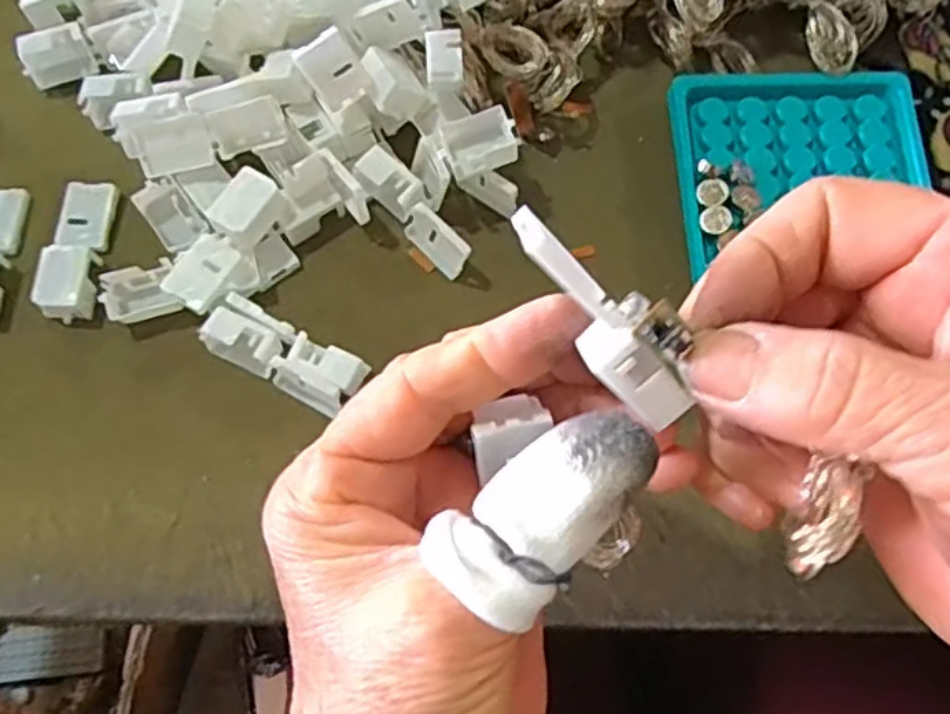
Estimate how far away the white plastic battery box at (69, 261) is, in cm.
29.8
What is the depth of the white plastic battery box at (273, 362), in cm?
28.3
